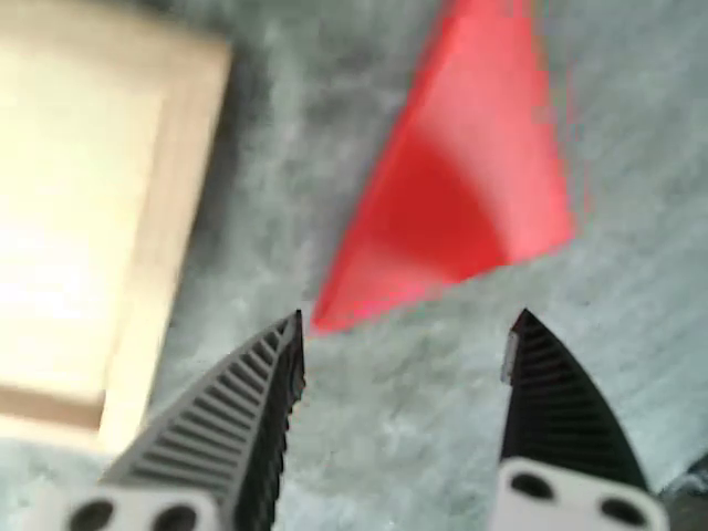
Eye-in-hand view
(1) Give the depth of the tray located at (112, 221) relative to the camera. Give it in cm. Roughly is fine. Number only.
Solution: 11
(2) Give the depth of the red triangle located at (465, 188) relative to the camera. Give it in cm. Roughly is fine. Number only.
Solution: 11
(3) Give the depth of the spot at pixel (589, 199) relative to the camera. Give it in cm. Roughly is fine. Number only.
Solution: 12
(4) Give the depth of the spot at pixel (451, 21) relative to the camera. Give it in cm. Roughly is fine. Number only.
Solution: 10
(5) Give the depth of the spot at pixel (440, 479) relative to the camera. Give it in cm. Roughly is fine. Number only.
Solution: 18
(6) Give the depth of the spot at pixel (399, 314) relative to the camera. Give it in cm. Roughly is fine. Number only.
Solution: 14
